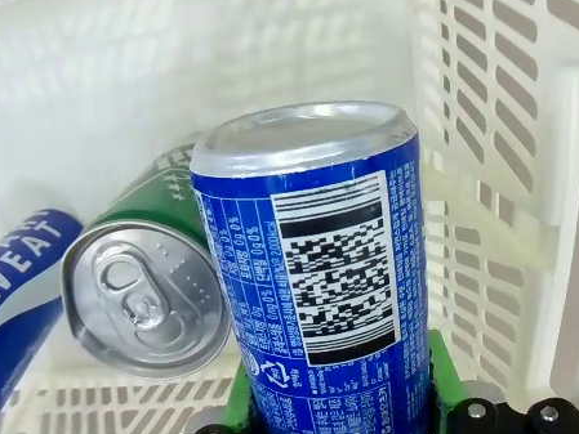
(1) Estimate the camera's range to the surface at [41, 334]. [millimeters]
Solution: Depth: 193 mm.
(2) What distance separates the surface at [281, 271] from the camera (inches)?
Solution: Estimated at 3.7 in.
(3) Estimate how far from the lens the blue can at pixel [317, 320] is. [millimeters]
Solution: It's about 96 mm away.
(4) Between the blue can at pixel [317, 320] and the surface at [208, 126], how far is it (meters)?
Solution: About 0.167 m, straight-line.
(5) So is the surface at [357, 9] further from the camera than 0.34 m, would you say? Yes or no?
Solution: no
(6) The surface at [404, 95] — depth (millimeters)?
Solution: The camera is 235 mm from the surface at [404, 95].
